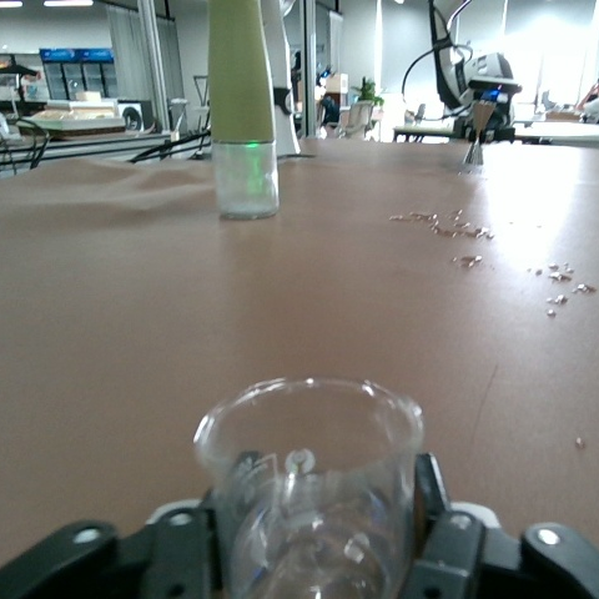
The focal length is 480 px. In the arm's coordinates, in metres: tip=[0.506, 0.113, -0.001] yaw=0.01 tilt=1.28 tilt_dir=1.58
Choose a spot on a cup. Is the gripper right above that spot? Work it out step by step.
Cup: pixel (288, 498)
Spot straight below the gripper: (337, 501)
Gap right in the image: about -0.009 m
Gap up in the image: about -0.038 m
Image right, in the arm's axes = (cos(yaw), sin(yaw)) = (cos(0.01), sin(0.01)) = (1.000, 0.010)
Image up, in the arm's axes = (-sin(yaw), cos(yaw)) = (-0.010, 1.000)
Move = gap right * image right + gap up * image up = -0.009 * (1.000, 0.010) + (-0.038) * (-0.010, 1.000) = (-0.009, -0.038) m
Target = tip + move = (0.506, 0.113) + (-0.009, -0.038) = (0.497, 0.075) m
Length of the move = sqrt((-0.009)^2 + (-0.038)^2) = 0.039 m
Lined up (within 0.02 m)? 0.039 >= 0.02, so no
